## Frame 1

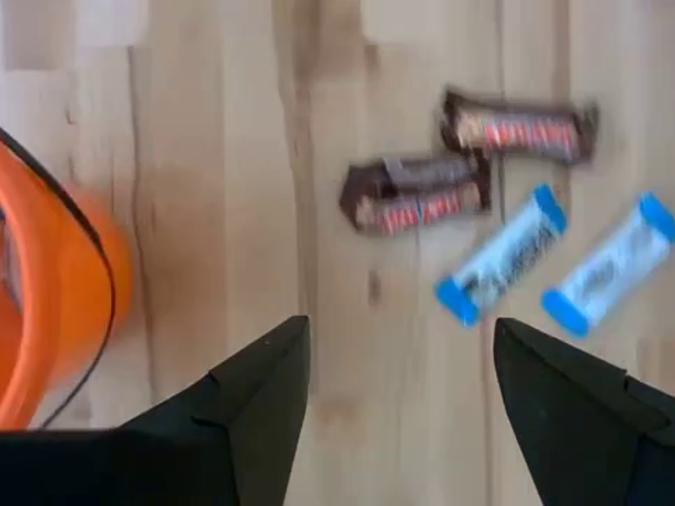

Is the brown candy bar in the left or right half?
right

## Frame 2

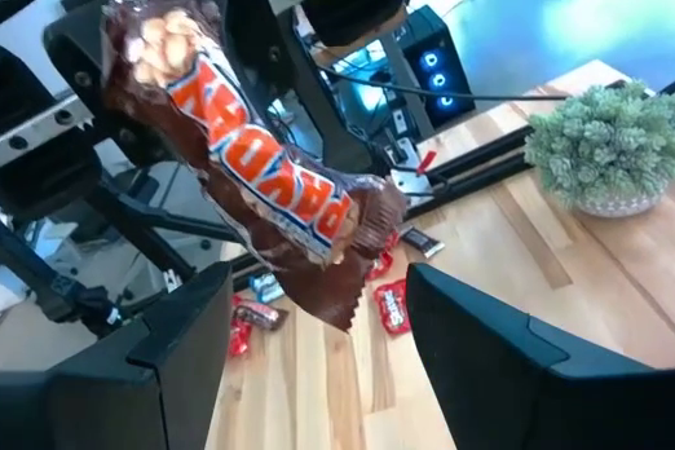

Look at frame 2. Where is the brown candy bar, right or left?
left

